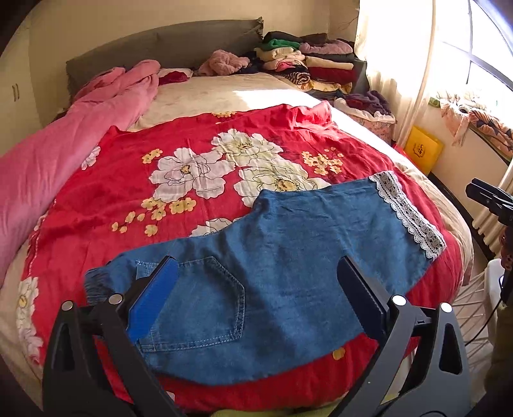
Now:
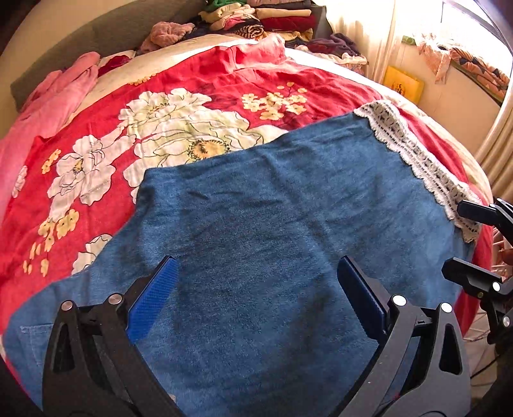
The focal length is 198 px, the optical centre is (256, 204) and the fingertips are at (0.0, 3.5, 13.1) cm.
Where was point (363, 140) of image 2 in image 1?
[371, 195]
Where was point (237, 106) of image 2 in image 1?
[300, 160]
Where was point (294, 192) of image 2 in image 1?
[333, 215]
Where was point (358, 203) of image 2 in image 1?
[362, 226]
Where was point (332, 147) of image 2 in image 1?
[353, 197]
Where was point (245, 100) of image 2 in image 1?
[304, 156]
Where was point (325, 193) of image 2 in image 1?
[347, 218]
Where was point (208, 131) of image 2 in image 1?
[285, 174]
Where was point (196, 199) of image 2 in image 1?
[286, 211]
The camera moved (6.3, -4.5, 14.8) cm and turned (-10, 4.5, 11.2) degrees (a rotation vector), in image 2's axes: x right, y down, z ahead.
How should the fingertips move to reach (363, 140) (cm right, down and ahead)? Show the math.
Same point in image 1: (371, 195)
Lens distortion: too large to triangulate
Estimated depth ~ 17.2 cm
Right of the camera ~ 10.9 cm
Down from the camera ~ -6.5 cm
From the fingertips = (right, down, depth) - fingertips = (10.9, -6.5, 17.2) - (0.0, 3.5, 13.1) = (10.9, -10.0, 4.1) cm
Is that point where the fingertips would close? no
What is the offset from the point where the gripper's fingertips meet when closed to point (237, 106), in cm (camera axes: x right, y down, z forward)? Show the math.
Same point in image 1: (300, 160)
Lens distortion: too large to triangulate
Estimated depth ~ 24.7 cm
Right of the camera ~ -2.6 cm
Down from the camera ~ -13.4 cm
From the fingertips = (right, down, depth) - fingertips = (-2.6, -13.4, 24.7) - (0.0, 3.5, 13.1) = (-2.6, -16.9, 11.6) cm
Is that point where the fingertips would close? no
